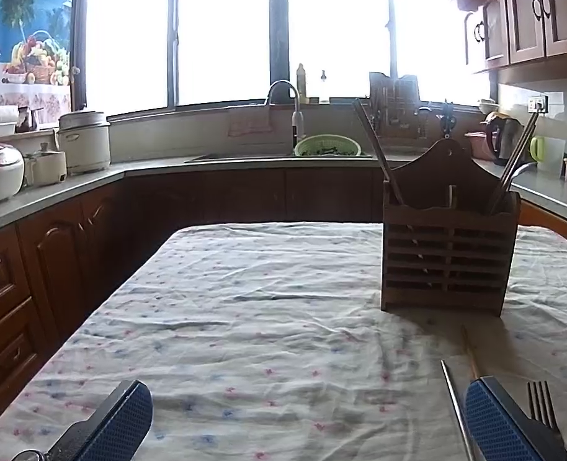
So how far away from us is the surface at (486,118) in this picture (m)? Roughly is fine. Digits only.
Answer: 1.9
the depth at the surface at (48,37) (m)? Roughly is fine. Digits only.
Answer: 1.8
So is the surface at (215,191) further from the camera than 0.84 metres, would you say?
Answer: yes
